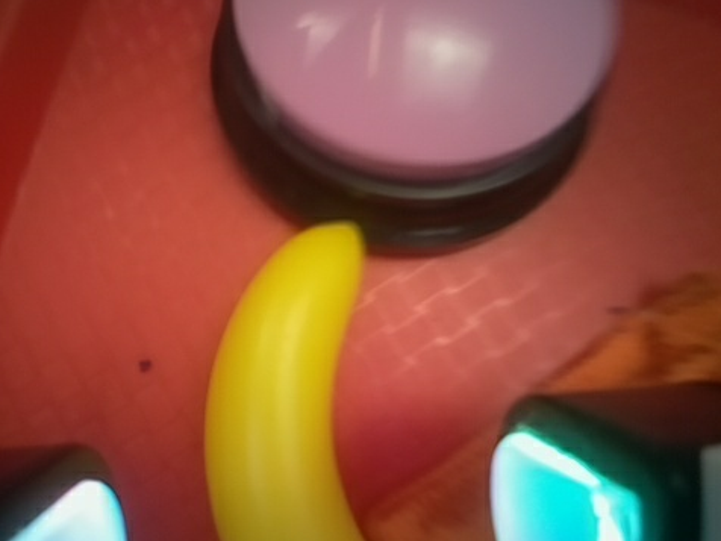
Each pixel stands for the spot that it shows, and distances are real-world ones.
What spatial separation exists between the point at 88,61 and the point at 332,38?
0.232 ft

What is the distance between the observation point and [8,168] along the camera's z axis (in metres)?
0.108

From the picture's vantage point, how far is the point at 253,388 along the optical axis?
0.083m

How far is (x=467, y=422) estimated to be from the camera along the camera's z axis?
10.7cm

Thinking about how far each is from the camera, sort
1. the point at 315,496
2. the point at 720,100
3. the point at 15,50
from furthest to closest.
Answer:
the point at 720,100 → the point at 15,50 → the point at 315,496

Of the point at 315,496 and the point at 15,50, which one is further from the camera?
the point at 15,50

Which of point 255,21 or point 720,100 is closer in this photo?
point 255,21

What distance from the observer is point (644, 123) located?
12.6 centimetres

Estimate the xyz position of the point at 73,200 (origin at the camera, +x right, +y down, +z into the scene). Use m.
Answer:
(-0.066, -0.017, 0.110)

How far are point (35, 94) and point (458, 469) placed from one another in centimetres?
12.9

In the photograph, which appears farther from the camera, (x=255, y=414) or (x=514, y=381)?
(x=514, y=381)

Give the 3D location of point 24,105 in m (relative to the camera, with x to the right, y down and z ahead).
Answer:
(-0.079, -0.040, 0.110)

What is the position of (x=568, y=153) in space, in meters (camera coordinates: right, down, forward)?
(0.042, -0.024, 0.104)

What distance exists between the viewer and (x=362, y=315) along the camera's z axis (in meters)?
0.110

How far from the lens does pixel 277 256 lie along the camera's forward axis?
9.6 cm

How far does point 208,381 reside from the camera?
0.343 feet

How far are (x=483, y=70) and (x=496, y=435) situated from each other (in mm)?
71

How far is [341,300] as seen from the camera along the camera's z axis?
3.70 inches

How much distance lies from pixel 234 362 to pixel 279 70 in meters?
0.051

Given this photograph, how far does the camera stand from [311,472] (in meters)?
0.083

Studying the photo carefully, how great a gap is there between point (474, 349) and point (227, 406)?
0.055 m

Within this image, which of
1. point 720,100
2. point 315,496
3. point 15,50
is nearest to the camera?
point 315,496

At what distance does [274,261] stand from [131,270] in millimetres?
37
